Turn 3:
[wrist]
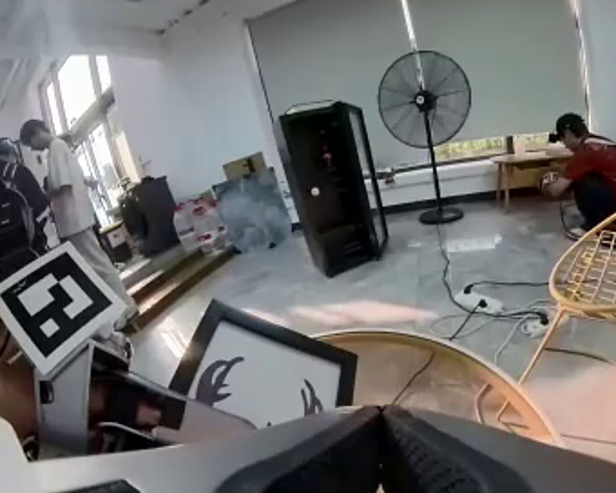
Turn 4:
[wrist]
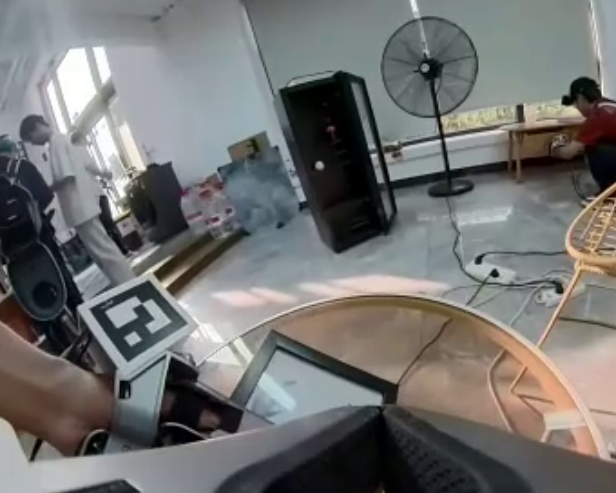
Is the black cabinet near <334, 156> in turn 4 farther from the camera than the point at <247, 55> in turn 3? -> No.
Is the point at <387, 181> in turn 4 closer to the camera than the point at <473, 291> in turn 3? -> No.
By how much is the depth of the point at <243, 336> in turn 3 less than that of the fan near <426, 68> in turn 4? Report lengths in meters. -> 1.61 m.
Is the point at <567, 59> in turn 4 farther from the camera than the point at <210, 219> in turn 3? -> No.
